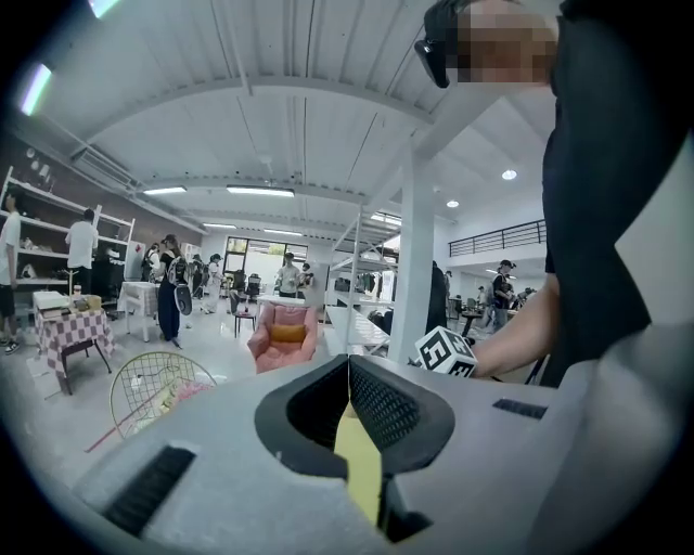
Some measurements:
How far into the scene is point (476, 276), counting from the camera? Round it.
25 feet
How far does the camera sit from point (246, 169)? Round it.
8 feet
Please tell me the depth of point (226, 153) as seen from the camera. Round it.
6 feet
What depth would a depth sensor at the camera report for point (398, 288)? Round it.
5 feet
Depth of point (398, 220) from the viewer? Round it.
18 feet
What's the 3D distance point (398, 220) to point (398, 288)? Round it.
15 feet
